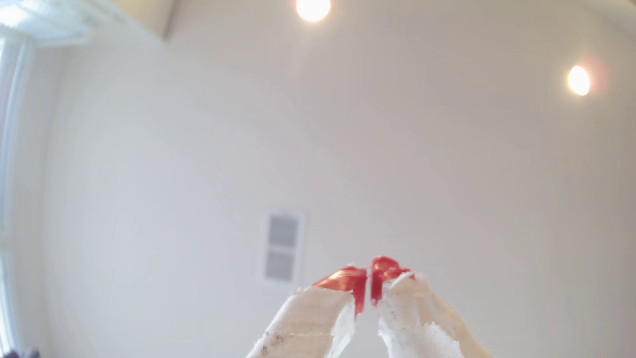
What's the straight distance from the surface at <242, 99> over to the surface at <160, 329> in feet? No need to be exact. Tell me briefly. approx 4 feet
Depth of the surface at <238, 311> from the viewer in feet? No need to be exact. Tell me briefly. It's about 6 feet away.
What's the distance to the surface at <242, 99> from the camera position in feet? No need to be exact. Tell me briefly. Roughly 6 feet from the viewpoint.
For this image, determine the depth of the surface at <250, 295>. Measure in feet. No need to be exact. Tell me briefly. 6 feet, roughly.
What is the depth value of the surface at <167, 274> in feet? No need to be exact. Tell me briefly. It's about 6 feet away.
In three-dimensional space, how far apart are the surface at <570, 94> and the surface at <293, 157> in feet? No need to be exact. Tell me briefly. That's roughly 4 feet.
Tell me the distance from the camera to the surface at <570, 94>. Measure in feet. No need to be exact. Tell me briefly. Roughly 5 feet.
